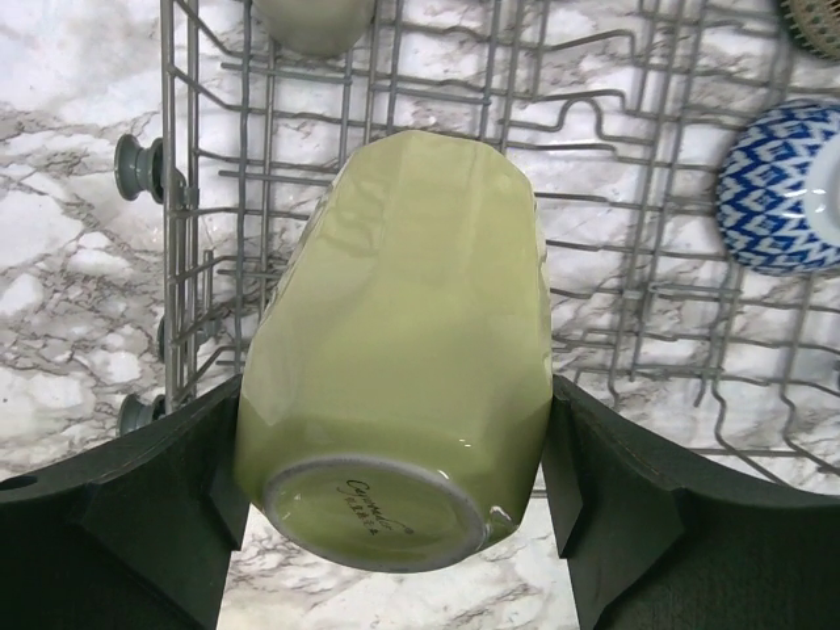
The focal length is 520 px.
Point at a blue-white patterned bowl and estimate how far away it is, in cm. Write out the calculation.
Position in the image: (780, 173)
Edges: (778, 106), (778, 274)
Apparent size = 274 − 106 = 168 px
True size ≈ 10.7 cm
Distance from the camera = focal length × true size ÷ apparent size = 520 × 10.7 ÷ 168 = 33.1 cm
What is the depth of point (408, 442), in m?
0.097
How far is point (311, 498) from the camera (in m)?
0.109
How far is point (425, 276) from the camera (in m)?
0.118
